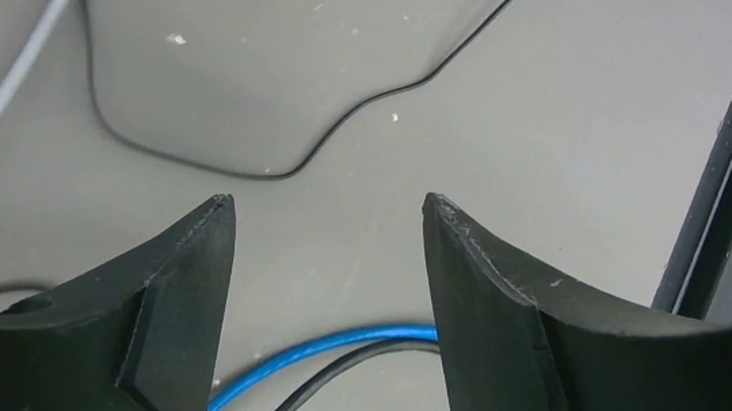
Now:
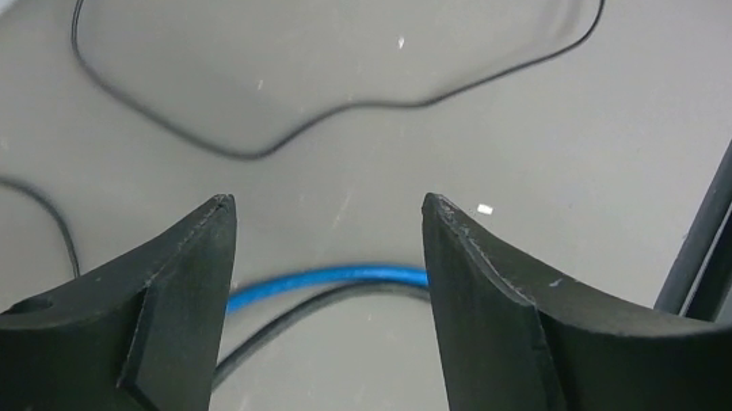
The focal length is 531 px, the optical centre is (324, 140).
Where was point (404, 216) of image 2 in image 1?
[412, 277]
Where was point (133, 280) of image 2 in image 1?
on the gripper
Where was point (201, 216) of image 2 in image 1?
on the gripper
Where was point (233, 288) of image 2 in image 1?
[256, 361]
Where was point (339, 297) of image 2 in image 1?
[356, 359]
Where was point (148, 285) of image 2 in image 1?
on the gripper
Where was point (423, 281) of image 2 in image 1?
[433, 336]
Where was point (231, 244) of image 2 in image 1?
on the gripper
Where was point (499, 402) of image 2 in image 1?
on the gripper
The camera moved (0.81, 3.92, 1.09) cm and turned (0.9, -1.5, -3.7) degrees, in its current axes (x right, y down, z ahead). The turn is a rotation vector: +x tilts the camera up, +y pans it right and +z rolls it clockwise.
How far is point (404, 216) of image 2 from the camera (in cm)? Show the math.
Same point in image 1: (412, 277)
Lens distortion: small
Without the rotation = (412, 277) rotated by (-0.9, 1.5, 3.7) degrees = (417, 292)
Shift in y = 292 − 216 = 76 px
Pixels from centre = 292 − 140 = 152 px
Depth = (focal length × move down − pixels from centre × move ahead) / shift = (531 × 3.92 − 152 × 1.09) / 76 = (2081.52 − 165.68) / 76 = 1915.84 / 76 = 25.2 cm
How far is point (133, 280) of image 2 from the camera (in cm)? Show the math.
Same point in image 1: it moves with the camera, so can't triangulate
Estimated depth ≈ 8.7 cm
